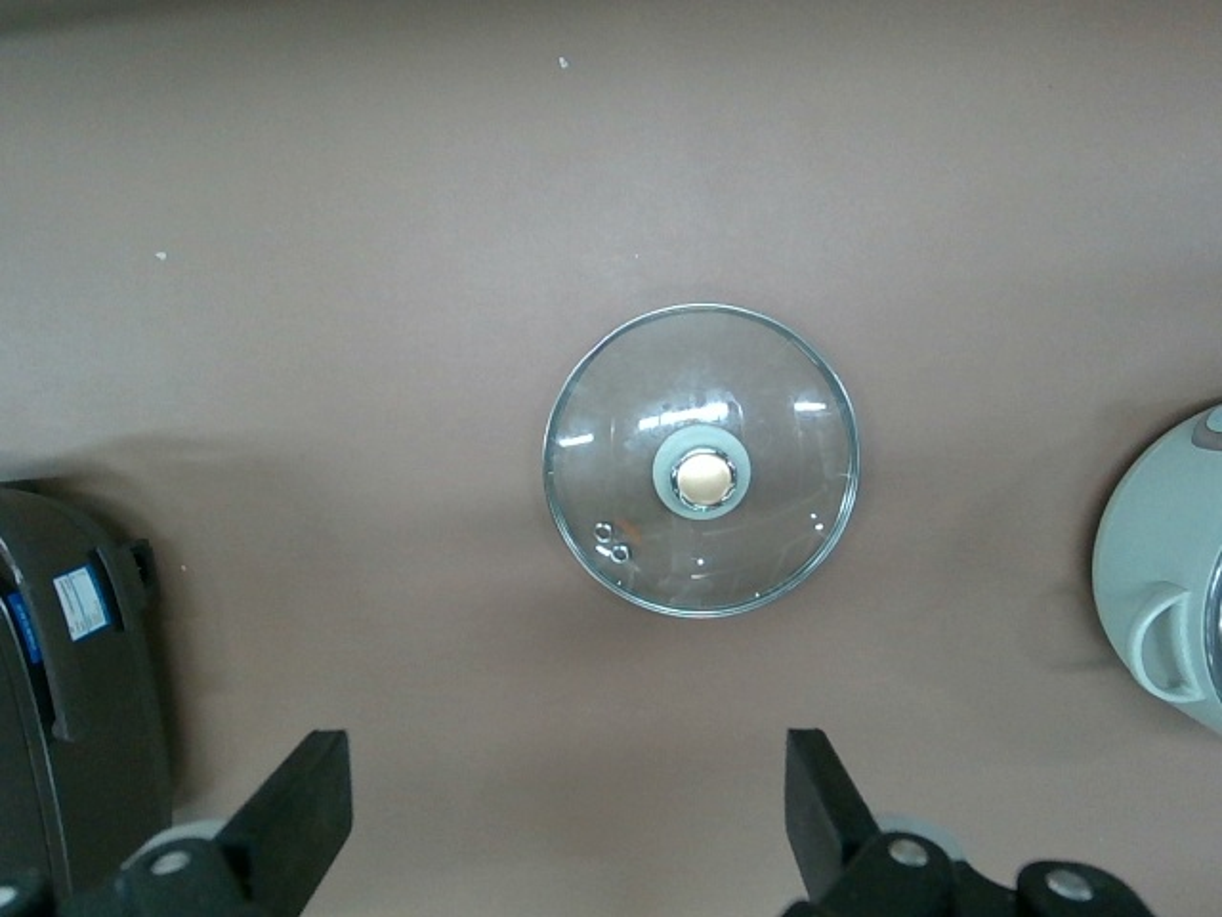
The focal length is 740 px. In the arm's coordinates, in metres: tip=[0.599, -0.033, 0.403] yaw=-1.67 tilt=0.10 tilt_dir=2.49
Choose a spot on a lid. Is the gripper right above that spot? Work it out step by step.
Lid: at (701, 440)
Going straight down, the gripper lands at: (631, 457)
Gap right in the picture ≈ 0.053 m
Gap up in the picture ≈ 0.014 m
Picture right, in the arm's axes = (cos(yaw), sin(yaw)) = (cos(-1.67), sin(-1.67)) = (-0.099, -0.995)
Picture up, in the arm's axes = (-sin(yaw), cos(yaw)) = (0.995, -0.099)
Move = gap right · picture right + gap up · picture up = 0.053 · (-0.099, -0.995) + 0.014 · (0.995, -0.099) = (0.009, -0.054) m
Goal = tip + move = (0.599, -0.033) + (0.009, -0.054) = (0.608, -0.087) m
Length of the move = √(0.009² + (-0.054)²) = 0.055 m
Lined up (within 0.02 m)? 0.055 ≥ 0.02, so no
